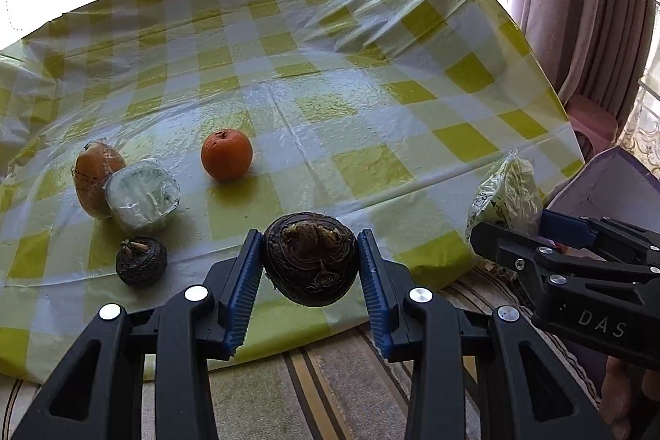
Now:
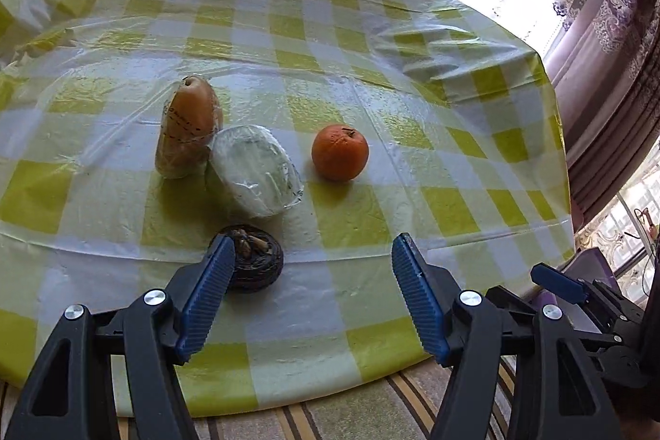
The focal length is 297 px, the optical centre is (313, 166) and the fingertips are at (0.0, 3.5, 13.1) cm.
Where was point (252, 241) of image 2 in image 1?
[133, 246]
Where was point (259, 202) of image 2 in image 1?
[139, 216]
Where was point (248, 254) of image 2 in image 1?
[131, 256]
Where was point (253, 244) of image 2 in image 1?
[134, 248]
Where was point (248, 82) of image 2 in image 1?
[170, 124]
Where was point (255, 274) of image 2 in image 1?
[137, 270]
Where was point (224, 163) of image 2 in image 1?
[115, 195]
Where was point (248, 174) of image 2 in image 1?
[132, 197]
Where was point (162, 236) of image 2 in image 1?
[99, 260]
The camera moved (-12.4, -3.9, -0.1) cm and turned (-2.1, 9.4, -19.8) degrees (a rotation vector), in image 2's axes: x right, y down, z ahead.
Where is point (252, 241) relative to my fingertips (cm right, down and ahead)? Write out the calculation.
Same point in image 1: (133, 246)
Lens distortion: too large to triangulate
Depth ≈ 14.6 cm
Right of the camera ≈ -3.1 cm
Down from the camera ≈ 3.8 cm
Offset = (right, down, depth) - fingertips = (-3.1, 3.8, 14.6) - (0.0, 3.5, 13.1) = (-3.1, 0.3, 1.5) cm
Between the fingers? maybe
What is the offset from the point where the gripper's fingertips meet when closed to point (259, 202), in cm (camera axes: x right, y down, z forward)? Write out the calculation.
Same point in image 1: (139, 216)
Lens distortion: too large to triangulate
Depth ≈ 15.9 cm
Right of the camera = (x - centre x) × depth / focal length = (259 - 313) × 15.9 / 297 = -2.9 cm
Down from the camera = (y - centre y) × depth / focal length = (202 - 166) × 15.9 / 297 = 1.9 cm
Offset = (right, down, depth) - fingertips = (-2.9, 1.9, 15.9) - (0.0, 3.5, 13.1) = (-2.9, -1.6, 2.8) cm
Between the fingers? no
